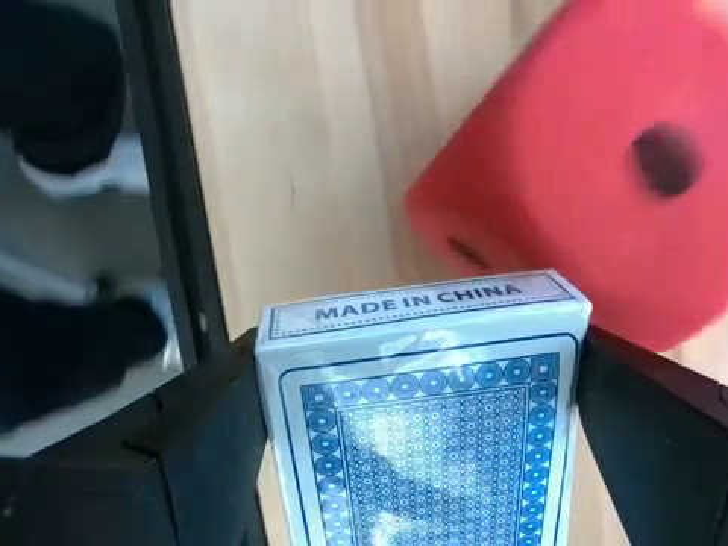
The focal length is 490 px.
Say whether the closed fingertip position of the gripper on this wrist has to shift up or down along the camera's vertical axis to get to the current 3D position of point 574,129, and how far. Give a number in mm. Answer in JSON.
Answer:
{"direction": "up", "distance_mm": 51}

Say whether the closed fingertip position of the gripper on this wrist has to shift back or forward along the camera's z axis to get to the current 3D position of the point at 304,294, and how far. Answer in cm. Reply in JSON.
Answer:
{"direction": "forward", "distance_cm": 9.3}

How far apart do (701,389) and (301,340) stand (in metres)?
0.065

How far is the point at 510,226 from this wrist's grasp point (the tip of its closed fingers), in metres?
0.038

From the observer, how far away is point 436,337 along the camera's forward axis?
3.58 inches

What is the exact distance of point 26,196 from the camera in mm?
198

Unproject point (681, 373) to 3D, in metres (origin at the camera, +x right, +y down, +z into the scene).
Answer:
(0.052, 0.016, 0.078)

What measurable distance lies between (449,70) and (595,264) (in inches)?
4.38

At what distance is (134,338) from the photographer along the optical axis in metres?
0.202

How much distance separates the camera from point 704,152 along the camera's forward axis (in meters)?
0.114

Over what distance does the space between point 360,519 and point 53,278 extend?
165 millimetres

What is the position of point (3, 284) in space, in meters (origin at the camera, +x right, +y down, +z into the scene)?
(-0.142, 0.004, 0.200)

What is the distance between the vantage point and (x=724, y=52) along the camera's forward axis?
0.109 metres

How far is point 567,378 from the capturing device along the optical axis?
9.4cm

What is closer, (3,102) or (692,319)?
(692,319)

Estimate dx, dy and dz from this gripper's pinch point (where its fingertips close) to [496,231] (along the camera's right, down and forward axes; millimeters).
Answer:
(19, -29, 18)

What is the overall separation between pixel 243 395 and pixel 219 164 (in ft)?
0.444

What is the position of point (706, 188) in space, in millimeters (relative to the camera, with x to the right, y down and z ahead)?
(83, -20, 115)

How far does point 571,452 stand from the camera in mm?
100

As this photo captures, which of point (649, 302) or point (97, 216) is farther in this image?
point (97, 216)

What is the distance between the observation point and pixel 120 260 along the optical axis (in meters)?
0.200

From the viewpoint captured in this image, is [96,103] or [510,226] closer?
[510,226]

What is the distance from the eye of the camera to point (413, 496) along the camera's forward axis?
0.101 m

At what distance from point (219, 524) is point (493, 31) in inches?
7.51
